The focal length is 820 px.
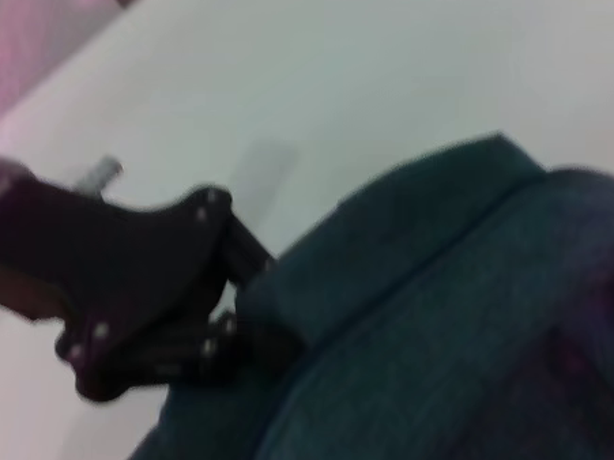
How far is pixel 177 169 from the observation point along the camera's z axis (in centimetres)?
63.0

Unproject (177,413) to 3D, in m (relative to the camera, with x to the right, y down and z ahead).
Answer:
(-0.044, 0.063, 0.286)

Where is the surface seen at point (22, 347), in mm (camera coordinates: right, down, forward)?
(-200, 83, 594)

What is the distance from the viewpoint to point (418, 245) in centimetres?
26.7

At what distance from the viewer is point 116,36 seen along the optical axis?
0.77 metres

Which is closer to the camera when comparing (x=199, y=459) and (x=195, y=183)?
(x=199, y=459)

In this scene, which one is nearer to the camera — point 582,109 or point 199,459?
point 199,459

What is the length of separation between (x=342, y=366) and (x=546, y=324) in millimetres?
59

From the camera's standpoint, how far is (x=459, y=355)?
228mm

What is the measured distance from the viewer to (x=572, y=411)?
23.1 cm

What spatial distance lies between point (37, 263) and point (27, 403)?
0.862 ft

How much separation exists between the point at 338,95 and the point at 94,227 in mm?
301

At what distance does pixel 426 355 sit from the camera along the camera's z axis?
23.1 cm

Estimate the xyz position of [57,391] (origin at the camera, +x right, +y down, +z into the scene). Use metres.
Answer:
(-0.164, 0.106, 0.557)

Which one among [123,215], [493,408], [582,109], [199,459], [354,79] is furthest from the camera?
[354,79]

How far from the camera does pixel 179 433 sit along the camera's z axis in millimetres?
278

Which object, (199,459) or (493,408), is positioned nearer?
(493,408)

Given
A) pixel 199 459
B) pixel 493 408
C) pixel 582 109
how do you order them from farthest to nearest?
pixel 582 109 > pixel 199 459 > pixel 493 408

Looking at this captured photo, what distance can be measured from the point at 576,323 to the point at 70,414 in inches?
15.47

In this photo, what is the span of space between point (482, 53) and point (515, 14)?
3.8 centimetres

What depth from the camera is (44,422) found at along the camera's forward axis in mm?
546

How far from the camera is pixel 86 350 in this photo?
29.8cm

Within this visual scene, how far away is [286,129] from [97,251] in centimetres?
29.6
